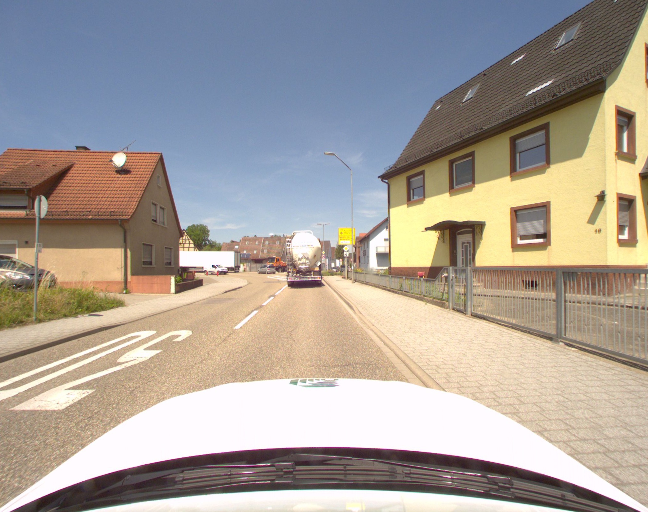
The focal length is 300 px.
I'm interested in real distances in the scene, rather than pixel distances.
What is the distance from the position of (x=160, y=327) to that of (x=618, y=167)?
48.6 feet

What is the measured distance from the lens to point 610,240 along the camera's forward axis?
10040 mm

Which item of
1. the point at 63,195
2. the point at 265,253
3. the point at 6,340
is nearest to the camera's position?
the point at 6,340

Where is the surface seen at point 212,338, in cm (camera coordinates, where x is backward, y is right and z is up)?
(-633, -243, -176)

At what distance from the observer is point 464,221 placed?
14.3 meters

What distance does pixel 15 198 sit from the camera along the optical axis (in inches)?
601

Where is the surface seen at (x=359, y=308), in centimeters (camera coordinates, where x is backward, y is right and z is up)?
(-994, 115, -171)

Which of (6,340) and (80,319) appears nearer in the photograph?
(6,340)

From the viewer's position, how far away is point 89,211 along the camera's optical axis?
1554cm

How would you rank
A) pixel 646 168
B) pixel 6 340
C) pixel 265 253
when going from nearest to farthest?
1. pixel 6 340
2. pixel 646 168
3. pixel 265 253

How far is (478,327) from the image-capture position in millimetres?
6610

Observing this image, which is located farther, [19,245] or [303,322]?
[19,245]

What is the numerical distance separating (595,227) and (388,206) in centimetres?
1032

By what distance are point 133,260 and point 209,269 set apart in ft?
115

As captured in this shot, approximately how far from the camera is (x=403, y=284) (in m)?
13.1

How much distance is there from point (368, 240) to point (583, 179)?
38.8m

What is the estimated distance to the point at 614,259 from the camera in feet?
33.0

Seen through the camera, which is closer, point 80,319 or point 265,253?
point 80,319

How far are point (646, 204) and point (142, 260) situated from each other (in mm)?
23057

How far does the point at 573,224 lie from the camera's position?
10.7 meters

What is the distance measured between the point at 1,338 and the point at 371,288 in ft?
48.1

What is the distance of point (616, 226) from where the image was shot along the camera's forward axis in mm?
10202

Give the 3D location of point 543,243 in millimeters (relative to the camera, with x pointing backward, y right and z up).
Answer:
(-11446, 7987, 422)
